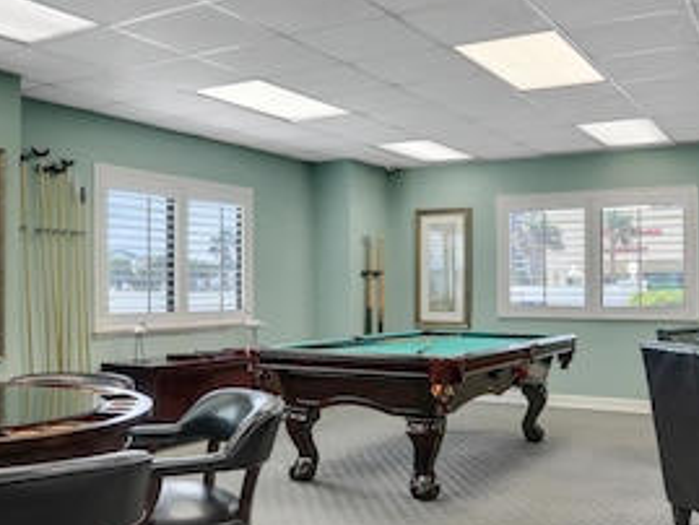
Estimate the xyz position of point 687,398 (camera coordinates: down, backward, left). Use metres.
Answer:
(0.66, -4.20, -1.62)

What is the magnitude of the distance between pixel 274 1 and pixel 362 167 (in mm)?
5131

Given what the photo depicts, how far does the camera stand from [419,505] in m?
4.86

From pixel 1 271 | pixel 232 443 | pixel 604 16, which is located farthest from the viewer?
pixel 1 271

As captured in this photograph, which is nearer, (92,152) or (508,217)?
(92,152)

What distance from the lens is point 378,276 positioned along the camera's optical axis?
9498 mm

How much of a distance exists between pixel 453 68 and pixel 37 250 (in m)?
3.18

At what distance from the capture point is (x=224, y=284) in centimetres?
801

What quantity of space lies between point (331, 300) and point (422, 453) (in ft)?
14.1

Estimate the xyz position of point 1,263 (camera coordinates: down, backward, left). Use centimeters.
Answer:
(1, -537, 220)

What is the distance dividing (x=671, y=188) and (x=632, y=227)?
51cm

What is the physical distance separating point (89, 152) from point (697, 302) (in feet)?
18.6

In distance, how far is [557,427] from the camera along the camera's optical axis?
7.42 metres

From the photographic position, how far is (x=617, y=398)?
333 inches

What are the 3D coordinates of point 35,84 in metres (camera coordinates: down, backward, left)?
(-1.19, -5.76, 2.11)

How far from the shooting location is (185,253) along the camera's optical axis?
7.57 metres

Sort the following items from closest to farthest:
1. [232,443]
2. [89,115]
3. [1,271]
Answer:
[232,443]
[1,271]
[89,115]

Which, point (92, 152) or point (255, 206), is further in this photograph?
point (255, 206)

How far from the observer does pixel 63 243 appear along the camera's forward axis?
634 cm

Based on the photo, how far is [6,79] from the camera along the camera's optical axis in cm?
544

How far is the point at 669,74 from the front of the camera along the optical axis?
5642 millimetres

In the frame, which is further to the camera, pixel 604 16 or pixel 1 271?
pixel 1 271

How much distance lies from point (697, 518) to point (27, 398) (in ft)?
11.4
